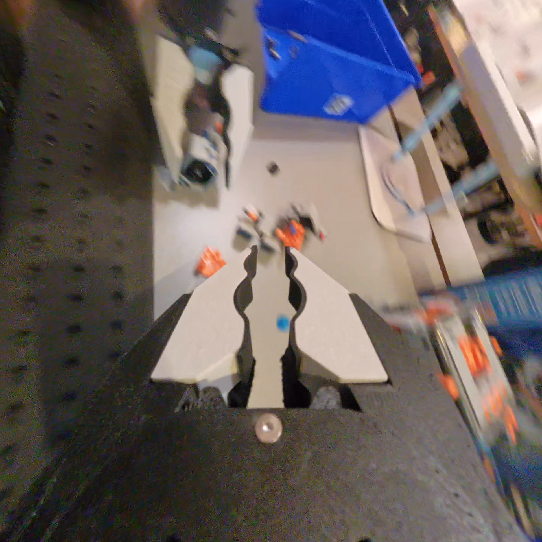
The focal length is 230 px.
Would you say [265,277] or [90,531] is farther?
[265,277]

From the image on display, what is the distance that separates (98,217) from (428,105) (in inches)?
117.28

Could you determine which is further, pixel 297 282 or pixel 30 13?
pixel 30 13

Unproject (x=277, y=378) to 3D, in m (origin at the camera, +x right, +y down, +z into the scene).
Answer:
(0.007, 0.110, 0.231)

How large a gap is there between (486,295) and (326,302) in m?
0.343

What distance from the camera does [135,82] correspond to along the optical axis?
0.230m

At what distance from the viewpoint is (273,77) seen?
0.917 ft

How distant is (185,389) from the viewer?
0.198 ft

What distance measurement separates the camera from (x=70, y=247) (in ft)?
0.543

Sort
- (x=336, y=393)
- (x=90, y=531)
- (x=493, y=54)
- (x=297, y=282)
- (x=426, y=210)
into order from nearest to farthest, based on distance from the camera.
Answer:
(x=90, y=531)
(x=336, y=393)
(x=297, y=282)
(x=493, y=54)
(x=426, y=210)

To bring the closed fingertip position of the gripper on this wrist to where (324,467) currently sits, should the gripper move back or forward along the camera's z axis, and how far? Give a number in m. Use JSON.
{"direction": "back", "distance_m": 0.109}

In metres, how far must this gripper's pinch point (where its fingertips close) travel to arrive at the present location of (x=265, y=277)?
0.108

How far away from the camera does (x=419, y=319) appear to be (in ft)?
0.674

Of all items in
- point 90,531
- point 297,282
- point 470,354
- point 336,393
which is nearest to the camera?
point 90,531

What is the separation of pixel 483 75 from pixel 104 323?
1.649ft

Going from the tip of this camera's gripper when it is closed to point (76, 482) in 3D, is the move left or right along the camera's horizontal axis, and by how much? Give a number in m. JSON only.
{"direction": "left", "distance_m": 0.039}

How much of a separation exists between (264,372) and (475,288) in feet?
1.025

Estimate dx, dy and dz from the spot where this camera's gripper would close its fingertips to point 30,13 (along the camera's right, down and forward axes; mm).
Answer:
(-213, -212, 48)

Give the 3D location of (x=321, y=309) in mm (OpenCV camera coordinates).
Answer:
(19, 15, 86)

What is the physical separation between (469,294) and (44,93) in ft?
1.693

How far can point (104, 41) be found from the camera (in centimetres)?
22.5

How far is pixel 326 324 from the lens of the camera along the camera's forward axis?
80mm

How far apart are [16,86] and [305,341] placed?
11.45 inches

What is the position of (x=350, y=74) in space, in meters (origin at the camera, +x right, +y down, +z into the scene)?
(0.111, -0.274, 0.317)

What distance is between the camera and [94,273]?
168 millimetres

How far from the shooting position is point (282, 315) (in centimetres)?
25.4
